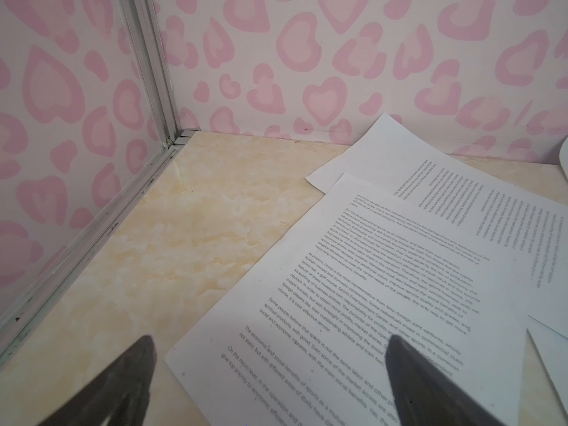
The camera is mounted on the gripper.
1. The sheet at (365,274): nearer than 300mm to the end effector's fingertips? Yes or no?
Yes
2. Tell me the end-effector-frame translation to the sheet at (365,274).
Right by 97mm, down by 68mm and forward by 122mm
